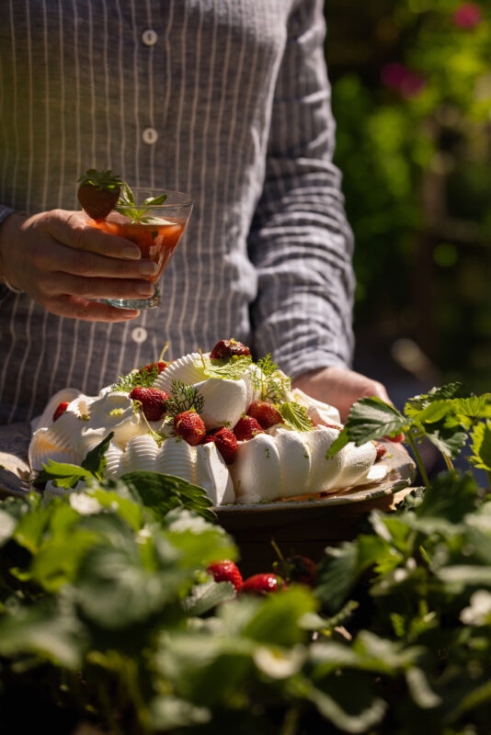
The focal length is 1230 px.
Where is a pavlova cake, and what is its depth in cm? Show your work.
Position in the image: (206, 430)
Edges: (43, 413), (374, 446)
Size in pixels = √((374 - 43)² + (446 - 413)²) = 333 px
Actual size ≈ 26.0 cm
Depth = focal length × actual size / size in pixels = 1230 × 26.0 / 333 = 96.0 cm
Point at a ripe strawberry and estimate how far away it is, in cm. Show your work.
Position in the image: (98, 193)
Edges: (97, 220), (100, 171)
Size in pixels = √((100 - 97)² + (220 - 171)²) = 49 px
Actual size ≈ 4.2 cm
Depth = focal length × actual size / size in pixels = 1230 × 4.2 / 49 = 105.4 cm
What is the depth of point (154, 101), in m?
1.224
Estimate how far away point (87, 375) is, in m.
1.268
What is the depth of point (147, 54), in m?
1.203
